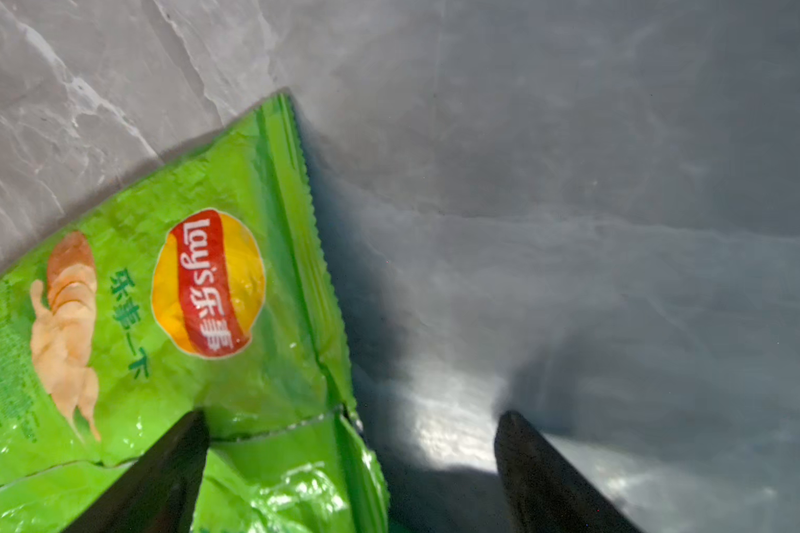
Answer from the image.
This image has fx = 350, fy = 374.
Estimate the distance between the fingertips and the green packet seen at (132, 332). [cm] Leave out the unit. Answer: 7.1
